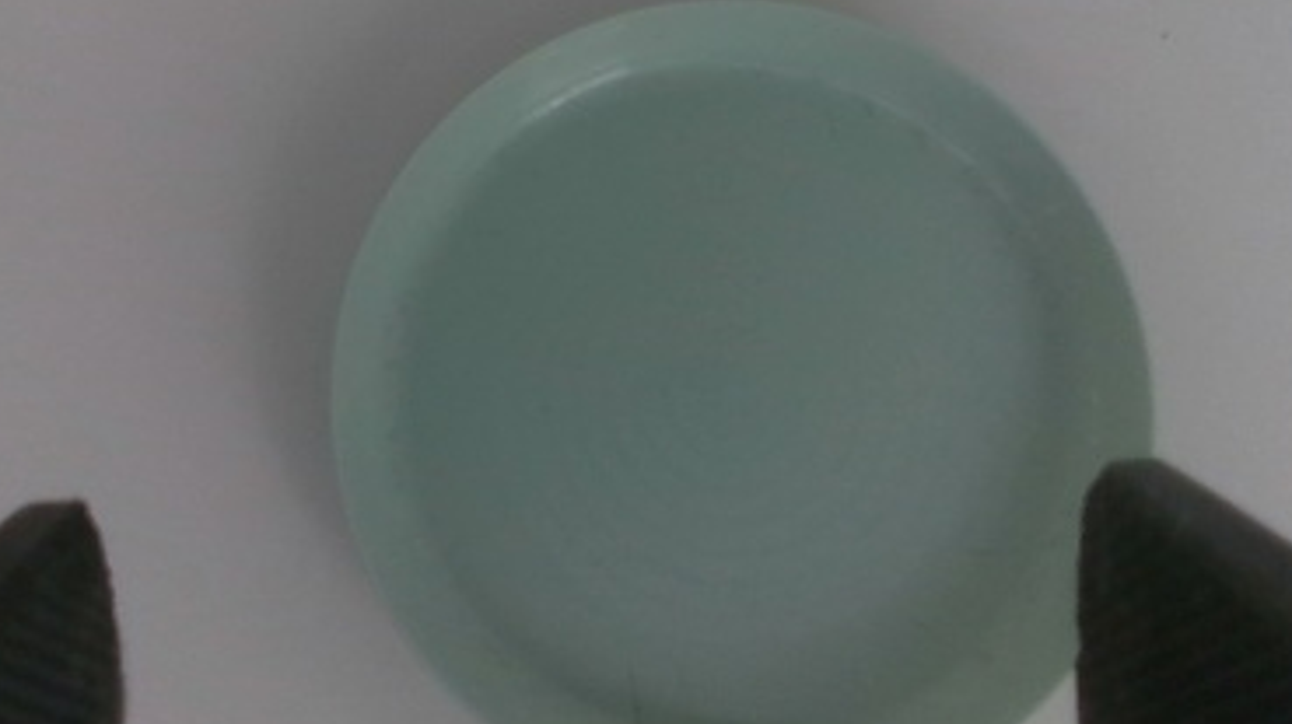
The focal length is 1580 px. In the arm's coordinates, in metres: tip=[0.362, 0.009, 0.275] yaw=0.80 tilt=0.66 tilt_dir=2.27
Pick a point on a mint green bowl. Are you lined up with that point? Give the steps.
Mint green bowl: at (744, 386)
Spot straight below the gripper: (511, 648)
Error right in the picture ≈ 0.057 m
Error up in the picture ≈ 0.059 m
Picture right, in the arm's axes = (cos(yaw), sin(yaw)) = (cos(0.80), sin(0.80)) = (0.697, 0.717)
Picture up, in the arm's axes = (-sin(yaw), cos(yaw)) = (-0.717, 0.697)
Move = error right × picture right + error up × picture up = 0.057 × (0.697, 0.717) + 0.059 × (-0.717, 0.697) = (-0.003, 0.082) m
Target = tip + move = (0.362, 0.009) + (-0.003, 0.082) = (0.359, 0.091) m
Length of the move = √((-0.003)² + 0.082²) = 0.082 m
Lined up (within 0.02 m)? 0.082 ≥ 0.02, so no
